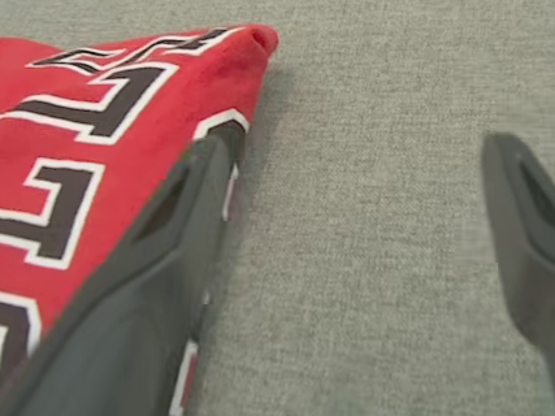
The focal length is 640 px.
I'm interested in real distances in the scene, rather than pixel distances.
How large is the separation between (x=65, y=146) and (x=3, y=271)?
0.111 ft

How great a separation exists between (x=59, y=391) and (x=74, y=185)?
0.101 metres

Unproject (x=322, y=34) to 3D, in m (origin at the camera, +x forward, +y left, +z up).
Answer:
(0.217, -0.016, 0.060)

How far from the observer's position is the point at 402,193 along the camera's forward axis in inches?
6.77

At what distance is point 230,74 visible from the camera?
180mm

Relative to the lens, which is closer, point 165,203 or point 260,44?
point 165,203

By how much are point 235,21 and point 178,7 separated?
3.1 cm

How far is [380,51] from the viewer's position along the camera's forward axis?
20.4cm

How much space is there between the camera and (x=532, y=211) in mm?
87

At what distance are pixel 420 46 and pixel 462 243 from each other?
0.073 meters

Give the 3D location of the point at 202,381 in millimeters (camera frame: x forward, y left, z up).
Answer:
(164, 17, -41)

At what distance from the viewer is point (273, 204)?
0.183 meters

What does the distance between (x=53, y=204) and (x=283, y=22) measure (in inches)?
4.26

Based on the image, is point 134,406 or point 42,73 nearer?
point 134,406

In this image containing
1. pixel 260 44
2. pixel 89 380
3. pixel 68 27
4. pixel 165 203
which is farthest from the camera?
pixel 68 27

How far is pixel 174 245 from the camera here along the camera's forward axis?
0.087 meters

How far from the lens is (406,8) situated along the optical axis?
21.3 centimetres

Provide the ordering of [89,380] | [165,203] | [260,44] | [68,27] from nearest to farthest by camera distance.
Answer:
1. [89,380]
2. [165,203]
3. [260,44]
4. [68,27]

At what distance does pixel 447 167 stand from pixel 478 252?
2.7 cm

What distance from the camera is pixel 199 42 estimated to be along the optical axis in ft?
0.598

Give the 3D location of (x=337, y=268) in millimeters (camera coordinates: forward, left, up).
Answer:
(167, -16, -15)

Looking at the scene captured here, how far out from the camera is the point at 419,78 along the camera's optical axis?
7.58 inches

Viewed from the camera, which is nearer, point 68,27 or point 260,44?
point 260,44
